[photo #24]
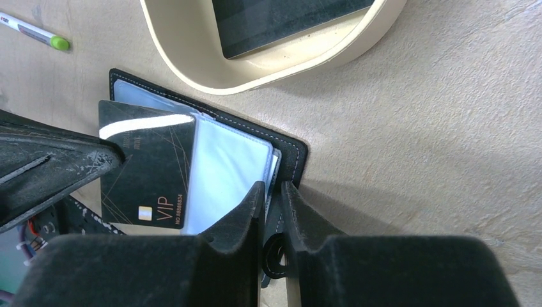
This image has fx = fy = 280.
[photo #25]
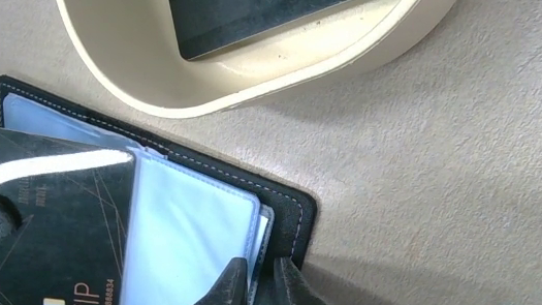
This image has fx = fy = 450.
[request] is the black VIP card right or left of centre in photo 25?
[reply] left
